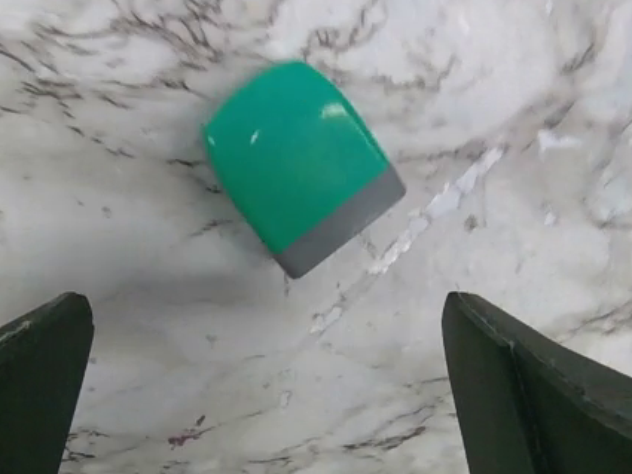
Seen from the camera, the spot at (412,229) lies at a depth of 8.4 in.
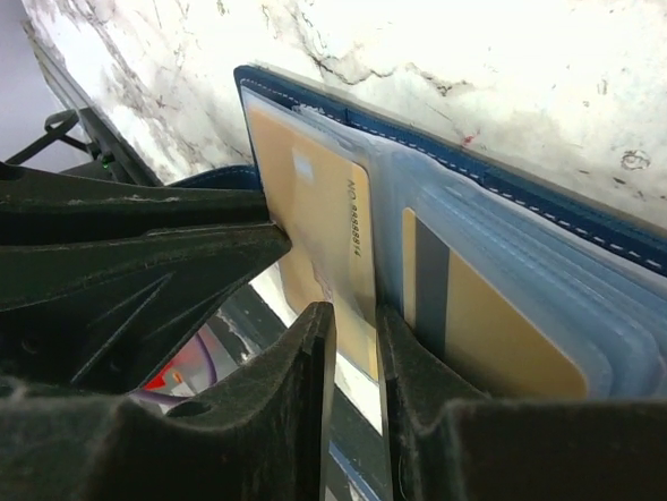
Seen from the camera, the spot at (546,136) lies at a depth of 3.2 in.
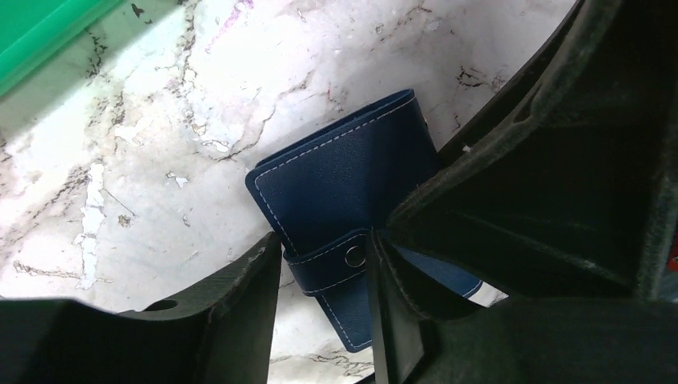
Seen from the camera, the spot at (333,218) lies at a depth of 5.6 in.
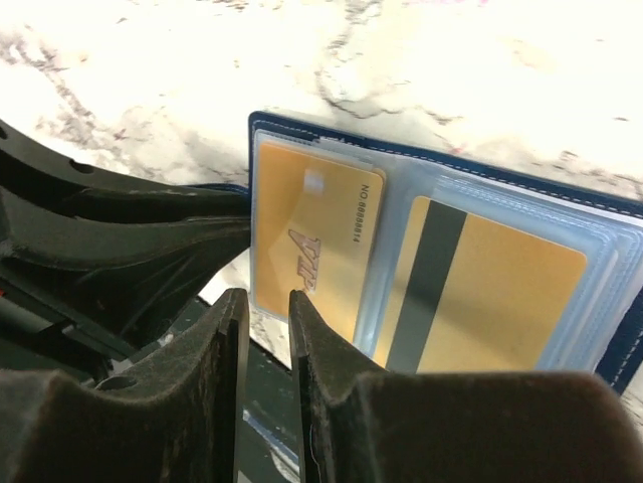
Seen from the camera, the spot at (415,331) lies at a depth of 6.9 in.
